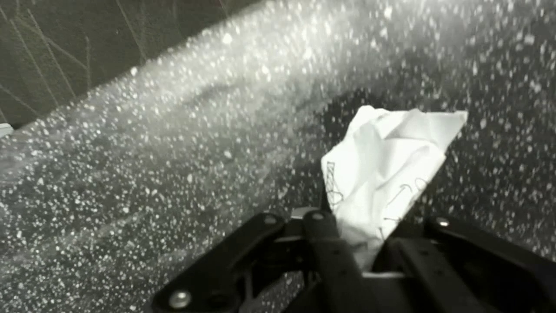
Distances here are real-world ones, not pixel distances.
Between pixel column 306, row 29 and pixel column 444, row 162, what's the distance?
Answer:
9.6 centimeters
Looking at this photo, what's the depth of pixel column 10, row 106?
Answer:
117.3 centimeters
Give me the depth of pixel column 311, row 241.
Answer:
10.3 centimeters
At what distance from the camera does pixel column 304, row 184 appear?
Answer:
17.5 centimeters
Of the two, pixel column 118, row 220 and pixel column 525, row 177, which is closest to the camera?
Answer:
Pixel column 525, row 177
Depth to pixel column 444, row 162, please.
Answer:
16.0 centimeters
